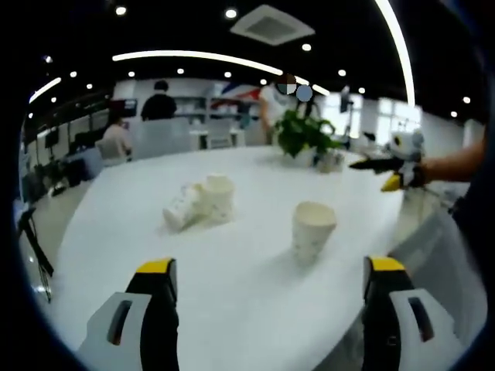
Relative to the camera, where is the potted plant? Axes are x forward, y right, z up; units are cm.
(77.6, 18.8, 25.3)

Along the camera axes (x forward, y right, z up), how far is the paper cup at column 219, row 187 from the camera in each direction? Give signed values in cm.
(34.4, -9.6, 0.5)

